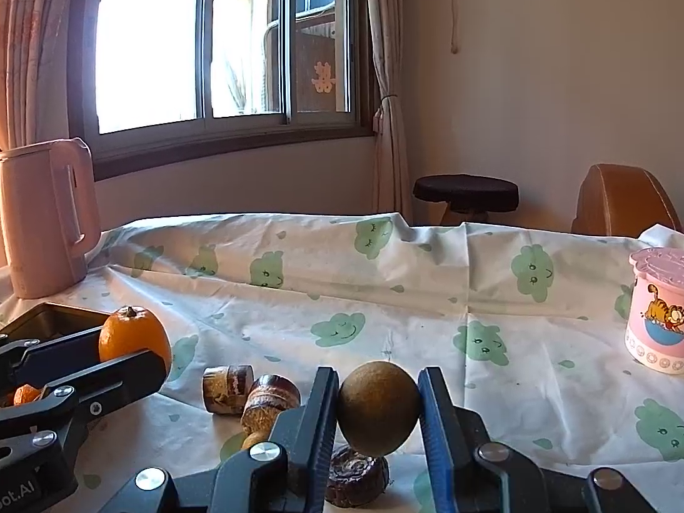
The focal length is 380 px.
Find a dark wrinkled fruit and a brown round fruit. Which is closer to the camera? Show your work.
Dark wrinkled fruit: pixel (357, 478), depth ≈ 16.4 cm
Brown round fruit: pixel (378, 396), depth ≈ 10.5 cm
Depths: 10.5 < 16.4
Closer to the camera: brown round fruit
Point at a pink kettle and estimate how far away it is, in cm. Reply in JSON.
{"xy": [49, 210], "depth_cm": 37.7}
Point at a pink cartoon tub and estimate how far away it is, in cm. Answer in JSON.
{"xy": [681, 289], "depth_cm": 22.1}
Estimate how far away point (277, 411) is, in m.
0.202
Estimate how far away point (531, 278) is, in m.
0.357
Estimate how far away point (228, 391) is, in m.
0.221
